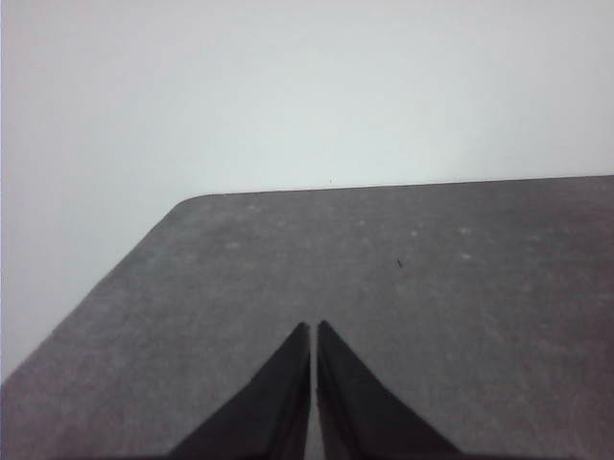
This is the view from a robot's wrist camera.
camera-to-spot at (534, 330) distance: 37.4 centimeters
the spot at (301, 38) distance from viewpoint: 65.7 centimeters
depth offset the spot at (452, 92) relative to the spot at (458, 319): 28.7 centimeters
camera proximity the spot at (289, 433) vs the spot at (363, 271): the spot at (289, 433)
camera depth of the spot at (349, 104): 69.1 centimeters
